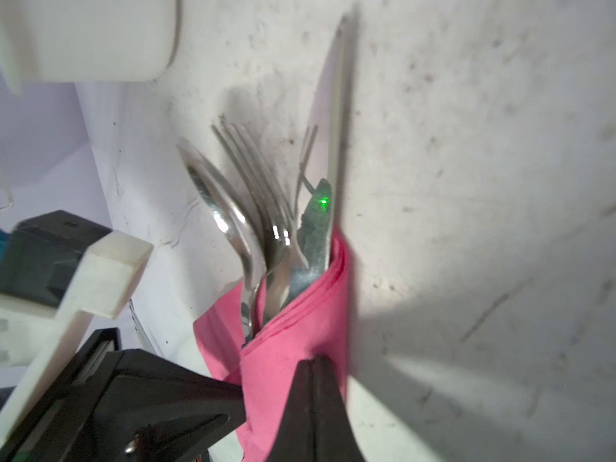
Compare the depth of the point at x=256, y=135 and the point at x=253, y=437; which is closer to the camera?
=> the point at x=256, y=135
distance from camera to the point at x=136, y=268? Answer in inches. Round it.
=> ~5 in
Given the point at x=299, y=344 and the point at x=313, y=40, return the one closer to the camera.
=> the point at x=313, y=40
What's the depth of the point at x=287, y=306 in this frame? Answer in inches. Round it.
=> ~4 in
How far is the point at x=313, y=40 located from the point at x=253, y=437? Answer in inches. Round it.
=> ~7 in
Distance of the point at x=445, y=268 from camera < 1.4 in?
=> no
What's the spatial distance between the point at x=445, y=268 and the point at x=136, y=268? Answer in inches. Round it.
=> ~5 in
